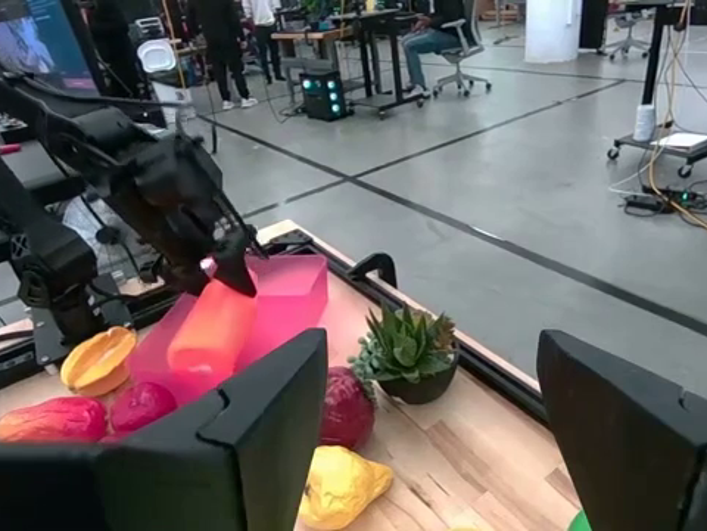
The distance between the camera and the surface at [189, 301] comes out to 0.68 m.
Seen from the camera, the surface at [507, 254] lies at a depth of 2.38 m.
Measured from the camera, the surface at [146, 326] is 0.76 m away.
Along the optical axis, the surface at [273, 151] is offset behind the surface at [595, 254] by 2.15 m.
